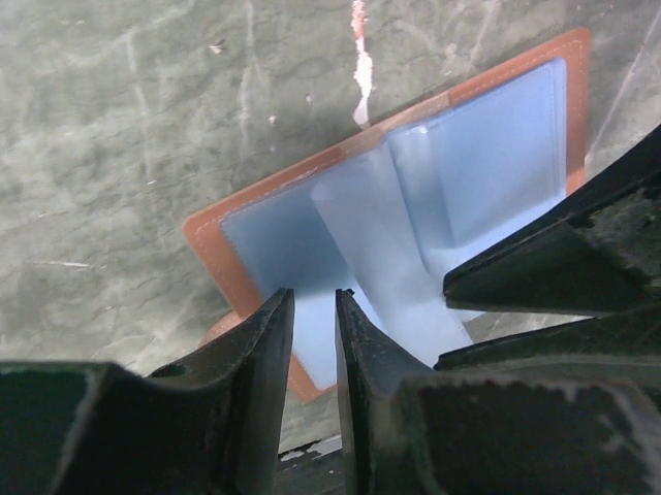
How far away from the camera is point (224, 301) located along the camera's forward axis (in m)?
0.15

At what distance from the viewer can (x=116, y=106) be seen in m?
0.11

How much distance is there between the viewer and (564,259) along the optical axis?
0.12m

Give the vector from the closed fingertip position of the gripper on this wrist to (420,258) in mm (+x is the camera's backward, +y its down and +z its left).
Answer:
(-17, -15, -36)

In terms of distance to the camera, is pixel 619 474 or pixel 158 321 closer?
pixel 619 474

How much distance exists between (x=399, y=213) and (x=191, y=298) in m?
0.08

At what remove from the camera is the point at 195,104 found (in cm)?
11.8

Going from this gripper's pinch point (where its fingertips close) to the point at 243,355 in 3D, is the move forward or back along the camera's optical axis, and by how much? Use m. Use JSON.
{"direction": "back", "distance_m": 0.059}

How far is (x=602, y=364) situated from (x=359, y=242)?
0.09 metres

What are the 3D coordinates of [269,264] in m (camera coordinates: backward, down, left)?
(-0.150, 0.005, 0.022)

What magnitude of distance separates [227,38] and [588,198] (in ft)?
0.36

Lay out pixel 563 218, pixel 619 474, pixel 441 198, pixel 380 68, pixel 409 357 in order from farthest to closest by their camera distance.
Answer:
1. pixel 441 198
2. pixel 380 68
3. pixel 563 218
4. pixel 409 357
5. pixel 619 474

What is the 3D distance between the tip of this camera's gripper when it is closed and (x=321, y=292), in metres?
0.01

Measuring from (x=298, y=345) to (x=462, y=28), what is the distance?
13.4 cm

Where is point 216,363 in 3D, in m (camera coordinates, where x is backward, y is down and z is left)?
(-0.081, 0.023, 0.023)

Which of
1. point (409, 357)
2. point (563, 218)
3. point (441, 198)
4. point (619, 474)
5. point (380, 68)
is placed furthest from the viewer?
point (441, 198)

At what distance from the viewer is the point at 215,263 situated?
143mm

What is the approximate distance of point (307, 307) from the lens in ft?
0.54

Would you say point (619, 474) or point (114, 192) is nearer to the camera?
point (619, 474)

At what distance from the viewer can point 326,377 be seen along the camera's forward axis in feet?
0.61

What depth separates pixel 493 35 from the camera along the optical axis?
0.456ft

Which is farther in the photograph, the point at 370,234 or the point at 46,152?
the point at 370,234

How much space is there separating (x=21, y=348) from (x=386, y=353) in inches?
4.90

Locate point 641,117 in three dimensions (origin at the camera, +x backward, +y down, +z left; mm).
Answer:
(-180, -60, -141)

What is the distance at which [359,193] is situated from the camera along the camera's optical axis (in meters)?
0.15

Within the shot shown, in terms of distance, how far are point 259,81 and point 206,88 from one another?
0.052 feet

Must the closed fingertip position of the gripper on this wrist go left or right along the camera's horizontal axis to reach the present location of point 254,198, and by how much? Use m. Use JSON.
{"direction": "left", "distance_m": 0.027}
